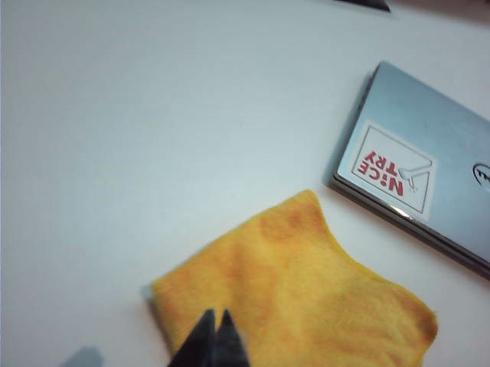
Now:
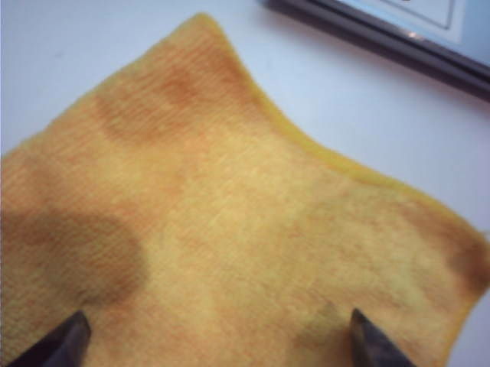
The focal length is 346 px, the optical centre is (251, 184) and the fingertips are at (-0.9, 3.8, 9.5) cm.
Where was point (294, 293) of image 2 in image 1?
[341, 326]
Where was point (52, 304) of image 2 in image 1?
[234, 306]
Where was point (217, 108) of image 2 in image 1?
[307, 231]
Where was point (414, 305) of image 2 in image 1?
[399, 340]
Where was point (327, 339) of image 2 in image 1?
[357, 348]
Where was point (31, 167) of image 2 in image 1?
[233, 242]
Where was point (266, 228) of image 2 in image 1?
[326, 294]
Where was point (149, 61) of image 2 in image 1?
[285, 206]
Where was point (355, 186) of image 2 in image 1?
[371, 281]
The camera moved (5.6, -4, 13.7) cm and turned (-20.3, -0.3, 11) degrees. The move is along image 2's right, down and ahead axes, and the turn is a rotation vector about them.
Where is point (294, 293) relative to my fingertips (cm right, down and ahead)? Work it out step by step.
In image 1: (341, 326)
Lens distortion: small
With the camera's turn undone = (341, 326) rotated by (20.3, 0.3, -11) degrees = (349, 179)
Disparity in y = 179 - 293 = -114 px
Pixels from centre = 179 - 184 = -5 px
Depth = (focal length * move down - pixels from centre * move ahead) / disparity = (346 * (-4) - (-5) * 13.7) / (-114) = (-1384 - (-68.5)) / (-114) = -1315.5 / (-114) = 11.5 cm
Right of the camera = (x - centre x) * depth / focal length = (294 - 251) * 11.5 / 346 = 1.4 cm
Down from the camera = (y - centre y) * depth / focal length = (293 - 184) * 11.5 / 346 = 3.6 cm
Offset = (right, down, depth) - fingertips = (1.4, 3.6, 11.5) - (-0.9, 3.8, 9.5) = (2.3, -0.2, 2.0) cm
Would closing now pinch that exact spot? no
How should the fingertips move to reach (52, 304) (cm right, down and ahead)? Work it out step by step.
In image 1: (234, 306)
Lens distortion: small
With the camera's turn undone = (234, 306) rotated by (20.3, 0.3, -11) degrees = (248, 180)
Disparity in x = 248 - 52 = 196 px
Pixels from centre = 248 - 251 = -3 px
Depth = (focal length * move right - pixels from centre * move ahead) / disparity = (346 * 5.6 - (-3) * 13.7) / 196 = (1937.6 - (-41.1)) / 196 = 1978.7 / 196 = 10.1 cm
Right of the camera = (x - centre x) * depth / focal length = (52 - 251) * 10.1 / 346 = -5.8 cm
Down from the camera = (y - centre y) * depth / focal length = (304 - 184) * 10.1 / 346 = 3.5 cm
Offset = (right, down, depth) - fingertips = (-5.8, 3.5, 10.1) - (-0.9, 3.8, 9.5) = (-4.9, -0.3, 0.6) cm
Would closing now pinch that exact spot? maybe
